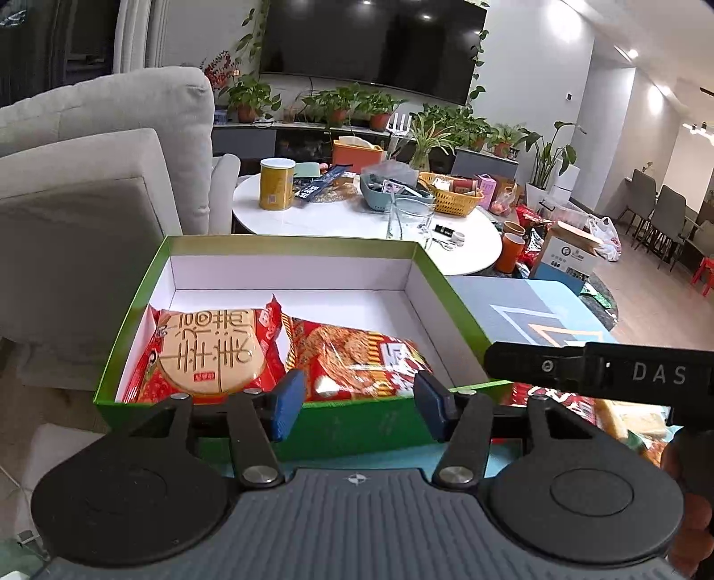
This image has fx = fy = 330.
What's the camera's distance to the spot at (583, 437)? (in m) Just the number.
0.067

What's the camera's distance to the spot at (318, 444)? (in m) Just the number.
0.201

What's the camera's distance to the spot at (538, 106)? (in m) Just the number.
2.332

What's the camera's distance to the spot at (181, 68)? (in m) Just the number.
0.299

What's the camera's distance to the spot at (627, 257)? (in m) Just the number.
2.464

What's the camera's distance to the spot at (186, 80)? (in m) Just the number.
0.292

